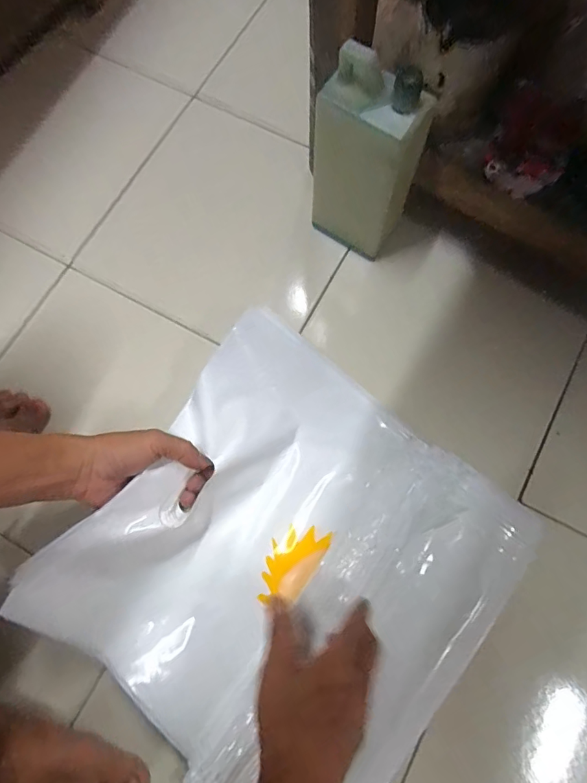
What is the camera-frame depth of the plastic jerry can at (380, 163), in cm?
48.8
